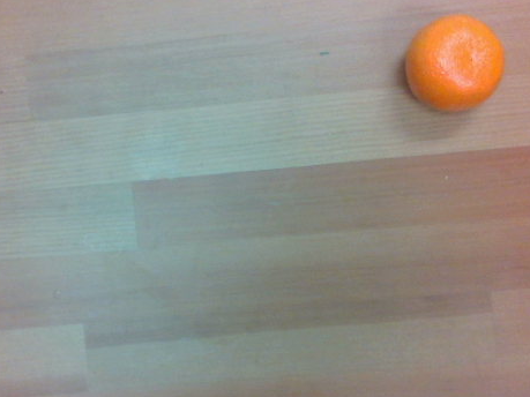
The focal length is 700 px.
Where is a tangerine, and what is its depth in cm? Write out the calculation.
Location: (455, 62)
Edges: (411, 41), (498, 85)
Apparent span = sqrt((498 - 411)**2 + (85 - 41)**2) = 97 px
Real span ~ 5.3 cm
Distance from the camera = focal length * real span / apparent span = 700 * 5.3 / 97 = 38.2 cm
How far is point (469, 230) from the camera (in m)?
0.425
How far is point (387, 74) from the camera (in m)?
0.431
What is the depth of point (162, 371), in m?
0.428
